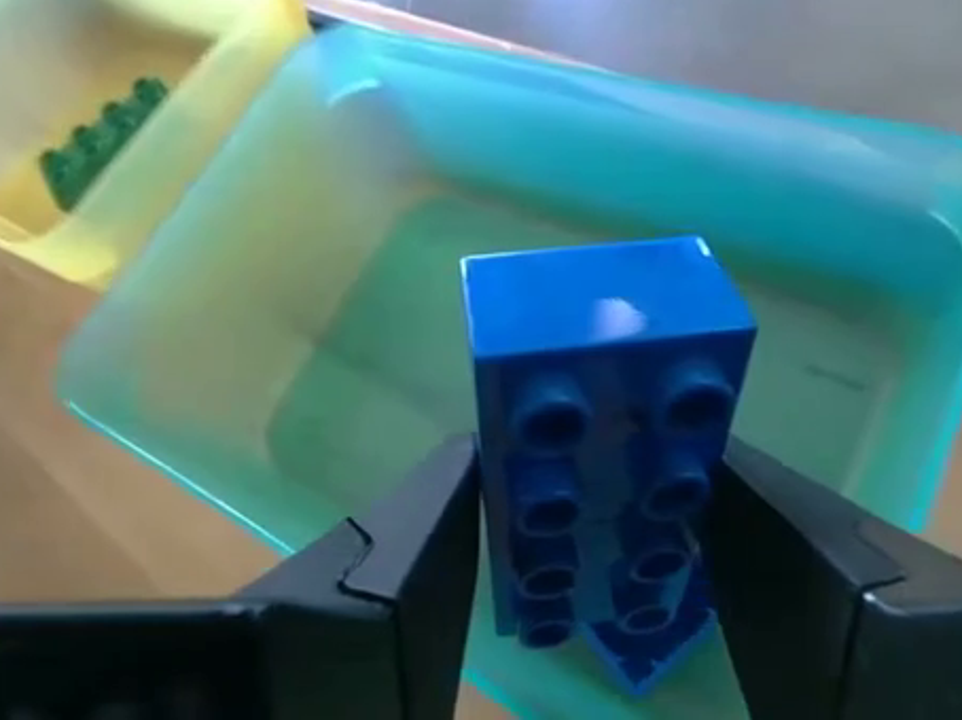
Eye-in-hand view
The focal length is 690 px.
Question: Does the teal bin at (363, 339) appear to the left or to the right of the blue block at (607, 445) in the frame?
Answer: left

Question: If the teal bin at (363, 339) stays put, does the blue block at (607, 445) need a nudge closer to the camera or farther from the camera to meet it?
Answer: farther

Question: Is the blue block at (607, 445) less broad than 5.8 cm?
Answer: yes

